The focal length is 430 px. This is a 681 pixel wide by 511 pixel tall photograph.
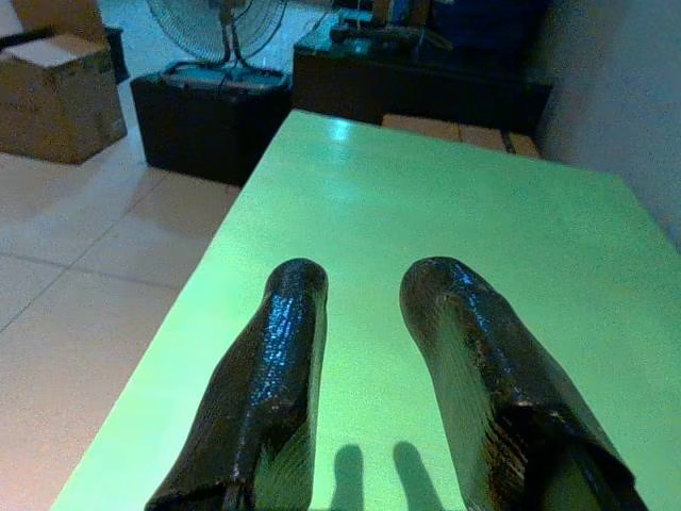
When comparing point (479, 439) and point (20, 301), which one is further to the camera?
point (20, 301)

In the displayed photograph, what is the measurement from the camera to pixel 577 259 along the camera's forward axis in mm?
412

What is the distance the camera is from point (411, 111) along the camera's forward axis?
93.5 centimetres

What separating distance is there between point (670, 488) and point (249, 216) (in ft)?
1.160

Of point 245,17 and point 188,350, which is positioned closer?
point 188,350

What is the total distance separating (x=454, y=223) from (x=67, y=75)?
4.516ft

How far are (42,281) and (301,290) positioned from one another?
3.941 ft

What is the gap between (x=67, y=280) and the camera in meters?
1.051

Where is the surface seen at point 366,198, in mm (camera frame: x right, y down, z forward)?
(28, -54, 449)

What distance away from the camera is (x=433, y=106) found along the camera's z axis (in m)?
0.923

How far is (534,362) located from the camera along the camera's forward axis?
6.4 centimetres

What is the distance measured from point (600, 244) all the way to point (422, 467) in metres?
0.324

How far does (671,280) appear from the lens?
1.311 ft

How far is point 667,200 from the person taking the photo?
514 mm

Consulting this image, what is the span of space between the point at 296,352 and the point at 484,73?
960 millimetres

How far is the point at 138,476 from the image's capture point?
215 millimetres

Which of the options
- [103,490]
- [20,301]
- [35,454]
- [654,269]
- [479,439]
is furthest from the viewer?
[20,301]

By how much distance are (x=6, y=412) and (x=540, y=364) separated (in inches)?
40.85

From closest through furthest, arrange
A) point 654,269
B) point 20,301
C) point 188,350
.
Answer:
point 188,350 → point 654,269 → point 20,301

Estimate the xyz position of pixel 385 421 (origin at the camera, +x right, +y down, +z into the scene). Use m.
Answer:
(0.027, 0.101, 0.252)

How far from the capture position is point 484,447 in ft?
0.210

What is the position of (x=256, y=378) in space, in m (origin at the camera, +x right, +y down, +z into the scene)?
(-0.012, 0.018, 0.061)

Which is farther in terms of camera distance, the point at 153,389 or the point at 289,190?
the point at 289,190
